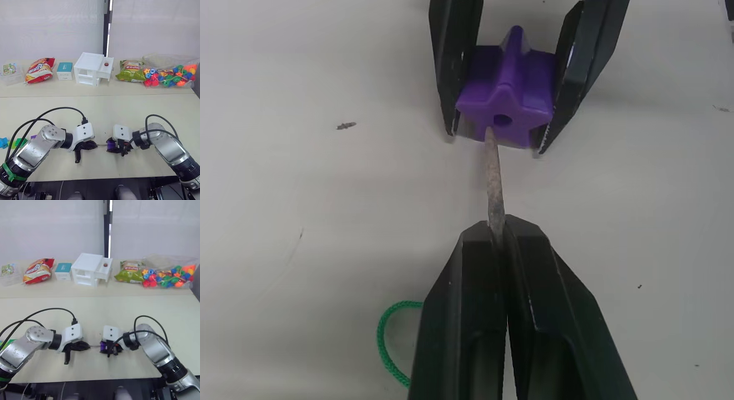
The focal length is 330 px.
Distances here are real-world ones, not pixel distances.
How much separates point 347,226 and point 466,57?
0.069 metres

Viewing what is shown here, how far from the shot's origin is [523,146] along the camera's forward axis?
12.5cm

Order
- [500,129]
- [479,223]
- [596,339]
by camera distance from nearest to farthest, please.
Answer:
[596,339] < [479,223] < [500,129]

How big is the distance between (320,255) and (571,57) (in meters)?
0.100

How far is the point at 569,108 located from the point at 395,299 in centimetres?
8.1

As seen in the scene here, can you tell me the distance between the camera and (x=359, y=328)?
96 mm

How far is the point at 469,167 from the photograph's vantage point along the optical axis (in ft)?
0.396

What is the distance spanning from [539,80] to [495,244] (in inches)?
2.45

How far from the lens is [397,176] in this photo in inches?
4.61

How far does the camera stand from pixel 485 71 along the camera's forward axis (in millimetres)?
113

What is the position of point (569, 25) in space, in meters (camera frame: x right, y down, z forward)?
(0.032, -0.055, 0.103)

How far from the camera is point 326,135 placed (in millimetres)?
123

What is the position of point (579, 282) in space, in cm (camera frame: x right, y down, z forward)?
(2.3, 1.7, 6.8)

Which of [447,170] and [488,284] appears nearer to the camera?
[488,284]

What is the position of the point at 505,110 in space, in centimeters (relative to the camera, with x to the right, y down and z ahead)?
(1.3, -2.9, 10.8)

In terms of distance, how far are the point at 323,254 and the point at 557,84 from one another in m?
0.093

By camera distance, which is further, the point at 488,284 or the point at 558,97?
the point at 558,97

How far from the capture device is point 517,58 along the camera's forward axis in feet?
0.358

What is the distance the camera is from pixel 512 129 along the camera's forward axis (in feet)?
0.382

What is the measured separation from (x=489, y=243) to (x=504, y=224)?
1.3 centimetres

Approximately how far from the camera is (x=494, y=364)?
0.060 m

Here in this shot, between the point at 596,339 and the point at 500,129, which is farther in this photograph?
the point at 500,129

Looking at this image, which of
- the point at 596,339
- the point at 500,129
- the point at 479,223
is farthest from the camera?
the point at 500,129
